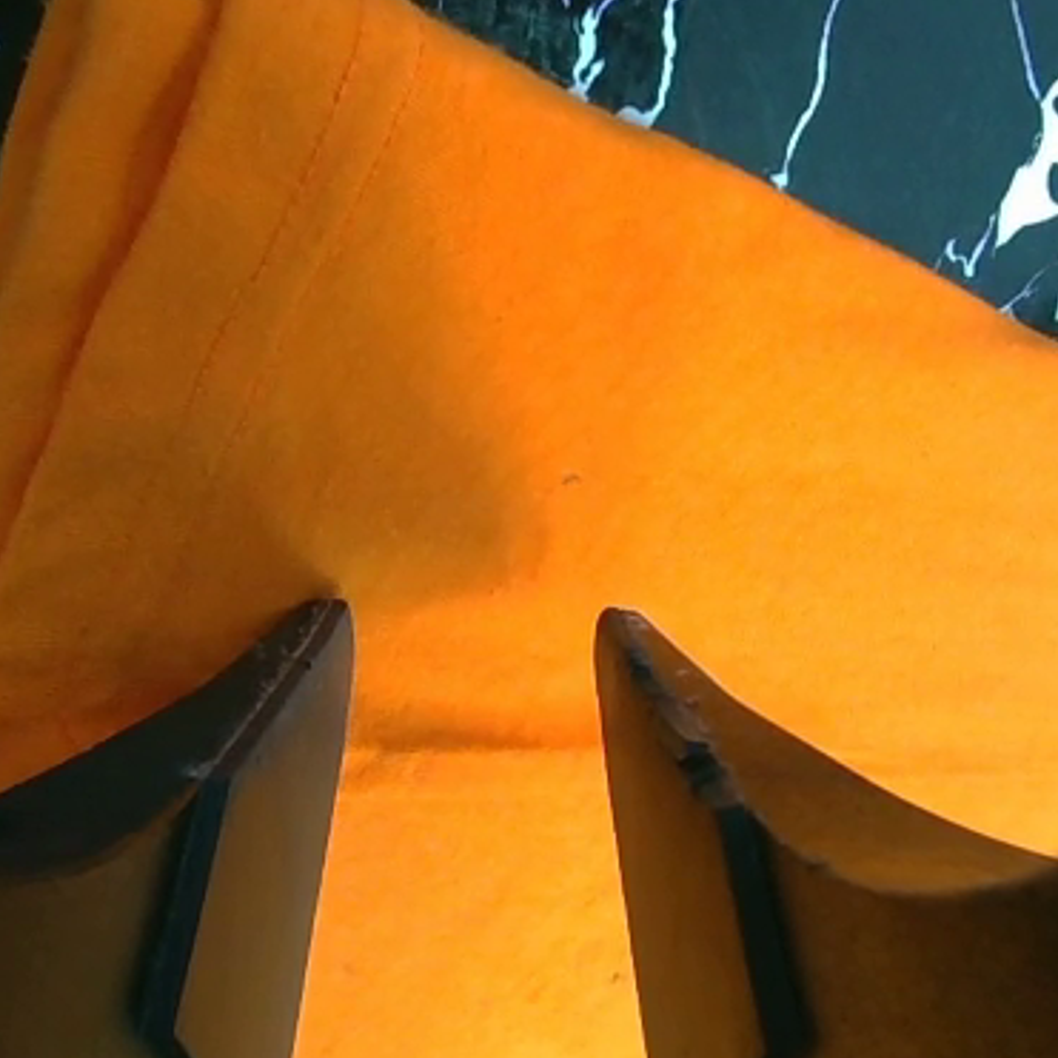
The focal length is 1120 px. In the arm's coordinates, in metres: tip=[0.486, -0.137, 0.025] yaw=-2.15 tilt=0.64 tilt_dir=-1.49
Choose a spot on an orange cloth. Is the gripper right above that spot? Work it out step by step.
Orange cloth: at (335, 309)
Going straight down, the gripper lands at: (433, 594)
Error right in the picture: about -0.013 m
Error up in the picture: about 0.044 m
Picture right, in the arm's axes = (cos(yaw), sin(yaw)) = (cos(-2.15), sin(-2.15)) = (-0.547, -0.837)
Picture up, in the arm's axes = (-sin(yaw), cos(yaw)) = (0.837, -0.547)
Move = error right * picture right + error up * picture up = -0.013 * (-0.547, -0.837) + 0.044 * (0.837, -0.547) = (0.044, -0.013) m
New position = tip + move = (0.486, -0.137) + (0.044, -0.013) = (0.530, -0.150) m
Distance to move = sqrt(0.044^2 + (-0.013)^2) = 0.046 m
Lined up (within 0.02 m)? 0.046 >= 0.02, so no
